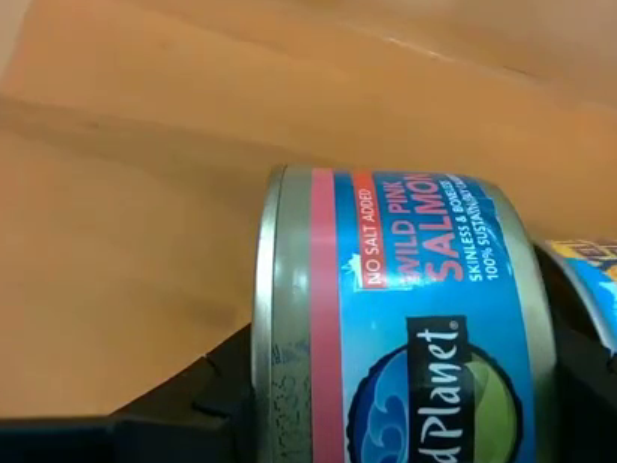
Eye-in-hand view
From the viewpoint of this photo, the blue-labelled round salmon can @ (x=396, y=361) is 6.6 centimetres away.
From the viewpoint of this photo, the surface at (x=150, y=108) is 17.3 centimetres away.
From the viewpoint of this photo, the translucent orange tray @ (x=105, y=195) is 17.1 centimetres away.
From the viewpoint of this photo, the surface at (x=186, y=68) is 17.3 centimetres away.
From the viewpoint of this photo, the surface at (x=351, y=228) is 7.7 centimetres away.
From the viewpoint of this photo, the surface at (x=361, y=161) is 16.7 centimetres away.
